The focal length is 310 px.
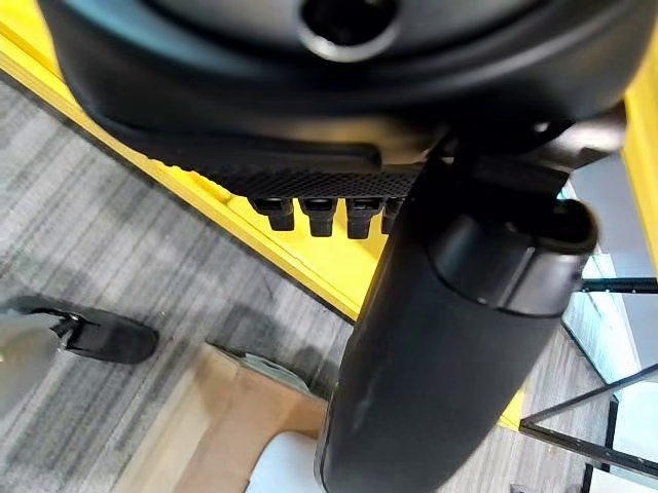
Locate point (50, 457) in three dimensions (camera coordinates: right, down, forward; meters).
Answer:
(-0.424, 0.286, 0.448)

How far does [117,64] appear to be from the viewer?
47mm

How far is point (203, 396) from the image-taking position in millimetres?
445

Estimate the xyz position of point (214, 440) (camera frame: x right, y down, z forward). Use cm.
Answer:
(-16.3, 22.7, 39.8)

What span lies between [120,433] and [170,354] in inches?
5.21

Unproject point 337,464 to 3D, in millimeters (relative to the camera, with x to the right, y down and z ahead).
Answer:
(-2, 59, 91)

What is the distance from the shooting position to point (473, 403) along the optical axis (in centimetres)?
7.2

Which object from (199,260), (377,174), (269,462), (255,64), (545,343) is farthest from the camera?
(199,260)

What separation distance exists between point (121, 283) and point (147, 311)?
5.8 cm

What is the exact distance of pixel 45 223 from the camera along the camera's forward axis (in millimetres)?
448

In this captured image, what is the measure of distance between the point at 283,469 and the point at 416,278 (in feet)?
1.356

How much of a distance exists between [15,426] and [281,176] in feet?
1.990

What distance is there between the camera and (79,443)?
46.7 cm

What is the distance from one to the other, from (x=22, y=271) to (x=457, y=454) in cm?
59.3

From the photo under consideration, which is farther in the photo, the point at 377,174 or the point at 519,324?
the point at 377,174

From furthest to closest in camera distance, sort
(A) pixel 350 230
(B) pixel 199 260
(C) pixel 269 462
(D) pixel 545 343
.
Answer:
(B) pixel 199 260 → (C) pixel 269 462 → (A) pixel 350 230 → (D) pixel 545 343

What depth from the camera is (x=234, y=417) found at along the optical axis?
413 millimetres

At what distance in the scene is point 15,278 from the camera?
1.409ft

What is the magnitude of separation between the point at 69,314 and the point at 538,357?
22.38 inches

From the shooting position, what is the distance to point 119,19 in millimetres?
42

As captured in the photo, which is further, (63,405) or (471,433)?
(63,405)

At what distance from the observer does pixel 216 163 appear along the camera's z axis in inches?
2.62

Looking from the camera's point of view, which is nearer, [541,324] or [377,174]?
[541,324]
